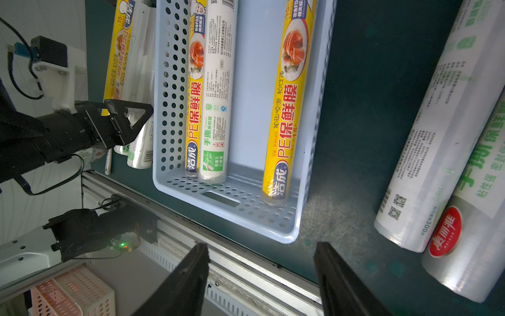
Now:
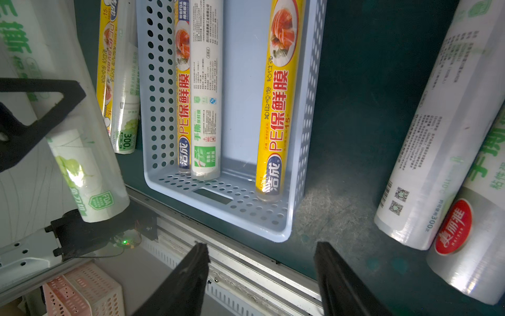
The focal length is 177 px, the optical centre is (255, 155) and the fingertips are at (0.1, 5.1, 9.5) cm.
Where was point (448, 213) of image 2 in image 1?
[440, 218]
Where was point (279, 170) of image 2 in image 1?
[285, 176]
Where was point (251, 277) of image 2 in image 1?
[252, 280]
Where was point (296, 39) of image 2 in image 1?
[305, 57]
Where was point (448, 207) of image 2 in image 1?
[441, 213]
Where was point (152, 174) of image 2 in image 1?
[160, 176]
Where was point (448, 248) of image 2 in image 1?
[440, 251]
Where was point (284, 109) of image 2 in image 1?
[293, 120]
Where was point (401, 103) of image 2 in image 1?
[399, 118]
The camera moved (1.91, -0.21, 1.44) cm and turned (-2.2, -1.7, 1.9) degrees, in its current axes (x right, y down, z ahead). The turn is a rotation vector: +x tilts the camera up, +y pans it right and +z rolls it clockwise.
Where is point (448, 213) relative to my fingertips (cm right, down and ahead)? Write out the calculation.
Match in image 1: (440, 218)
Lens distortion: small
Corrected for the turn = (440, 218) rotated by (2.2, 1.7, -1.9) degrees = (451, 206)
Parallax in y = 206 − 213 = -7 px, too small to triangulate
Estimated depth ≈ 16.9 cm
Right of the camera ≈ 18.4 cm
Down from the camera ≈ 5.2 cm
From the fingertips = (right, down, depth) − fingertips = (18.4, 5.2, 16.9) − (0.1, 5.1, 9.5) = (18.3, 0.1, 7.4) cm
Between the fingers? no
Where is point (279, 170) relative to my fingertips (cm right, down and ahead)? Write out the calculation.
Match in image 1: (285, 176)
Lens distortion: small
Corrected for the turn = (285, 176) rotated by (2.2, 1.7, -1.9) degrees = (291, 168)
Parallax in x = 291 − 279 = 12 px
Pixels from centre = 291 − 255 = 36 px
Depth = (focal length × move right − pixels from centre × move ahead) ÷ parallax = (177 × 1.91 − 36 × 1.44) ÷ 12 = (338.07 − 51.84) ÷ 12 = 286.23 ÷ 12 = 23.9 cm
Right of the camera = (x − centre x) × depth ÷ focal length = (279 − 255) × 23.9 ÷ 177 = 3.2 cm
Down from the camera = (y − centre y) × depth ÷ focal length = (170 − 155) × 23.9 ÷ 177 = 2.0 cm
From the fingertips = (right, down, depth) − fingertips = (3.2, 2.0, 23.9) − (0.1, 5.1, 9.5) = (3.1, -3.1, 14.4) cm
Between the fingers? no
